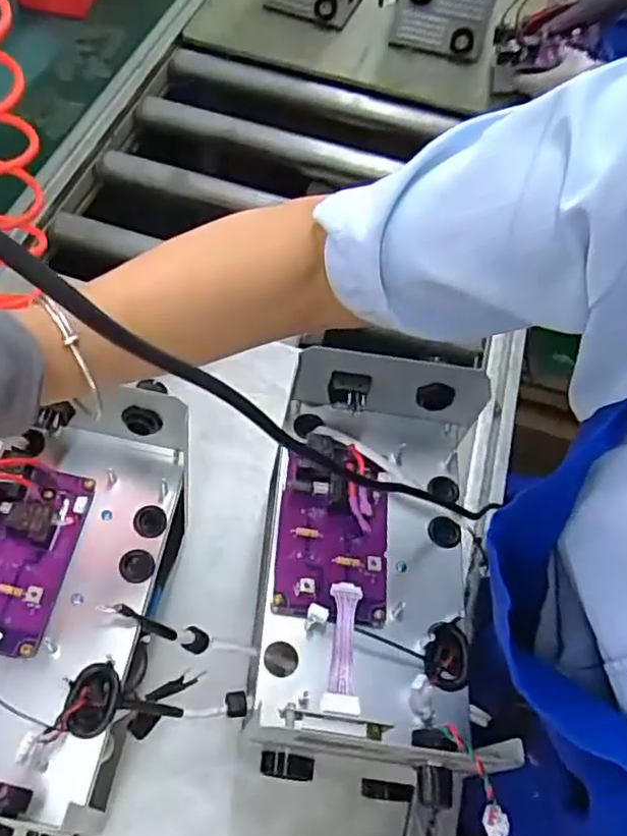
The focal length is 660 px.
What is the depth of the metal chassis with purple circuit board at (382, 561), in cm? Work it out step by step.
Edge pixels: (402, 356), (358, 758)
Actual size ≈ 29.8 cm
Size in pixels = √((402 - 358)² + (758 - 356)²) = 404 px
Depth = focal length × actual size / size in pixels = 660 × 29.8 / 404 = 48.7 cm
